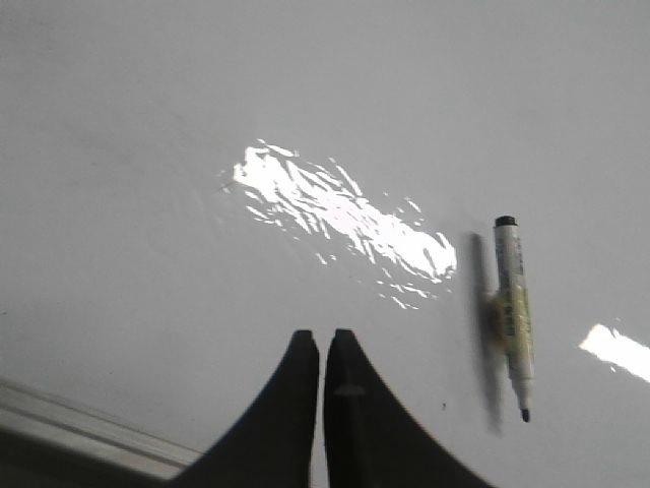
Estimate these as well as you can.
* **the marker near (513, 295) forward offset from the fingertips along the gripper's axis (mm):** 190
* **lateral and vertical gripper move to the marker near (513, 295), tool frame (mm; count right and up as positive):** (125, -86)
